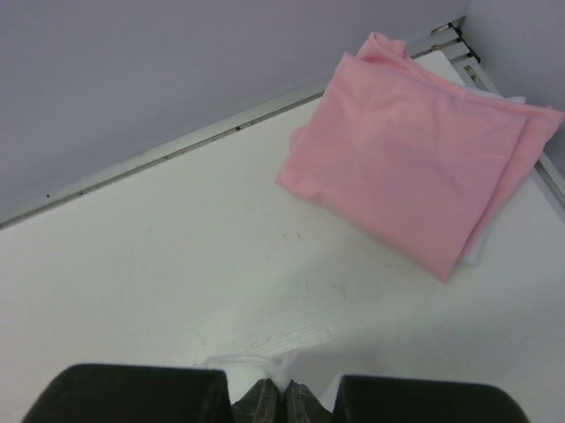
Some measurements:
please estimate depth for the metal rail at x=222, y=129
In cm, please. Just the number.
47.2
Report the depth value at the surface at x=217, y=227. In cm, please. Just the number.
41.0
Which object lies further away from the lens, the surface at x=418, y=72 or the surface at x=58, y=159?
surface at x=58, y=159
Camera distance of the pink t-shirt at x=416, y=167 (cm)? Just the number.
36.4
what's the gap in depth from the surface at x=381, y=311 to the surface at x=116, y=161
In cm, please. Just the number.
17.3
